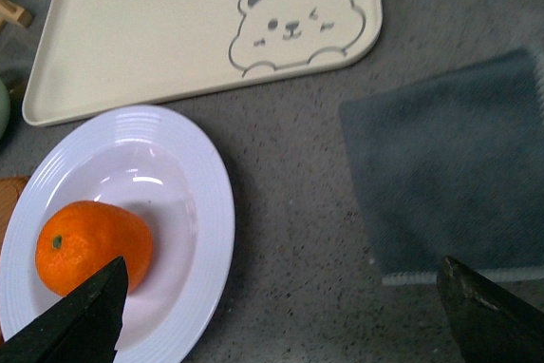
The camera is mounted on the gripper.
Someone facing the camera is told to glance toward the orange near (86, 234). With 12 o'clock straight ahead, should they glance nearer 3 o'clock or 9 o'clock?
3 o'clock.
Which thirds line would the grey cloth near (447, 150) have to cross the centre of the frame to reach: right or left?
Left.
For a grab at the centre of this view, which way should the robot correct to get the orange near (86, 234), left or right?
Left.
